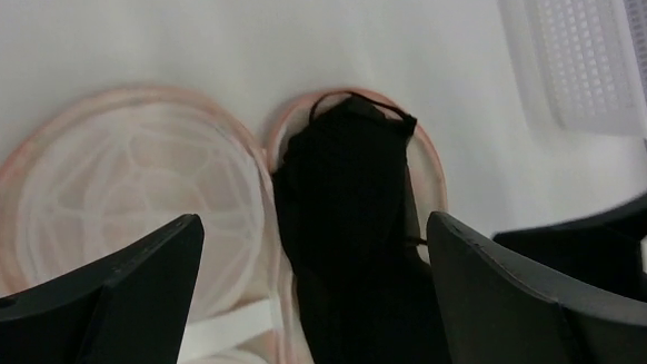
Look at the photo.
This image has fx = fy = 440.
Along the approach vector, what's the offset from the TCP to the bra @ (356, 225)?
Answer: 10.8 centimeters
would 20 centimeters of forward travel leave the gripper short of the bag @ (115, 179)
Return a boolean.
Answer: False
To center the gripper on the bra @ (356, 225), go left or right?
Answer: Right
